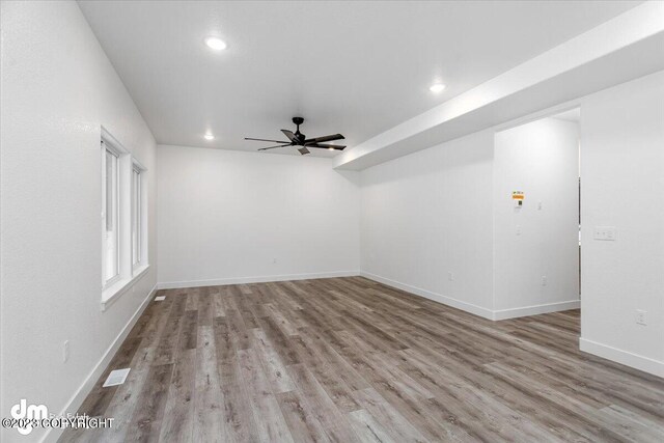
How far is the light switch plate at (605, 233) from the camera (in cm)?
304.1
